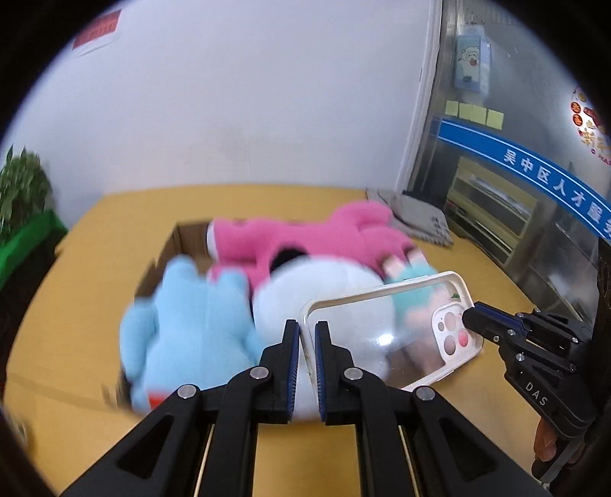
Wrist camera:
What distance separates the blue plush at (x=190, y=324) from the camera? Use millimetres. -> 202
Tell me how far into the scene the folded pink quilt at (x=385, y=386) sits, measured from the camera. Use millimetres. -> Not in frame
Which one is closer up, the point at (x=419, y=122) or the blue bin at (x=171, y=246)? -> Not in frame
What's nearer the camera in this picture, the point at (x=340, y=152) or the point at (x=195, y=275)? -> point at (x=195, y=275)
